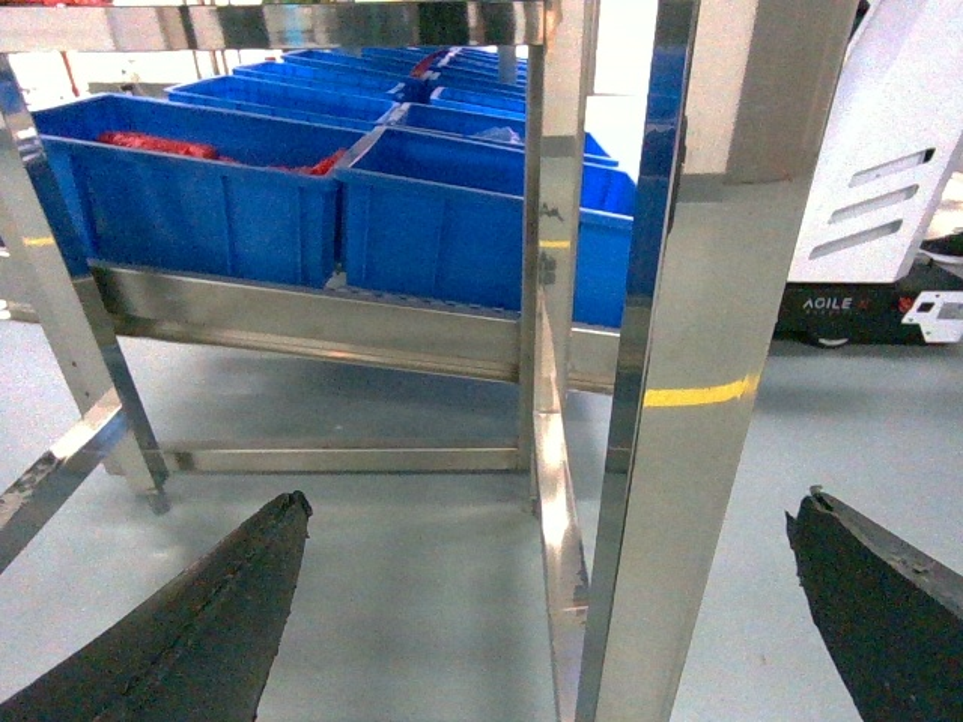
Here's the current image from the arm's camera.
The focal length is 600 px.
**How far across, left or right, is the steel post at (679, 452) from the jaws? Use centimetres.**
5.6 right

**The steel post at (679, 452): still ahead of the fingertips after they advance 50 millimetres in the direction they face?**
Yes.

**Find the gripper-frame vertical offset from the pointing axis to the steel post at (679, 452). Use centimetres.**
5.8 down

